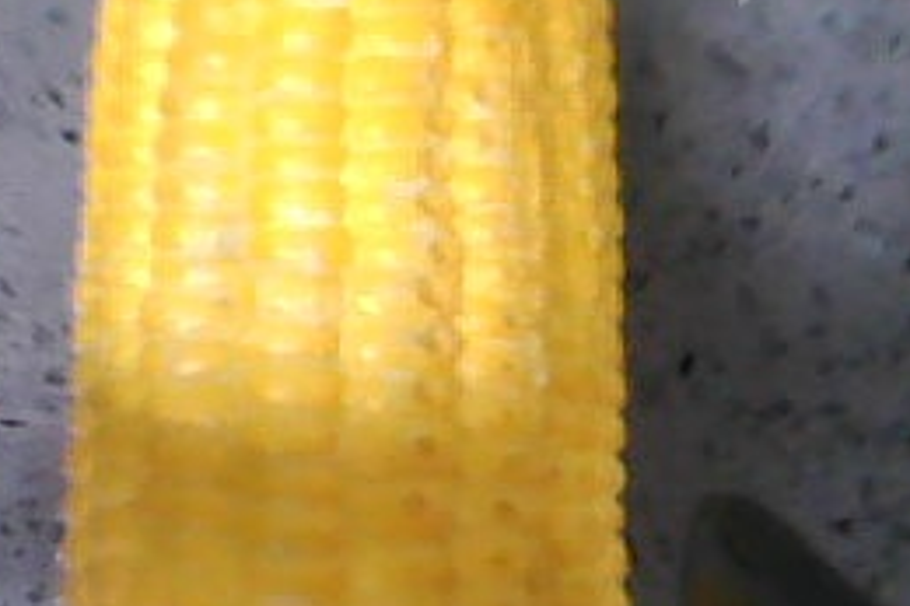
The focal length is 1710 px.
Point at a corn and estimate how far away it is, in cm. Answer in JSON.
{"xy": [348, 537], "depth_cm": 13.5}
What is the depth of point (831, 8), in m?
0.188
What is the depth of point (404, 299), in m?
0.137
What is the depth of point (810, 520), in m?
0.182
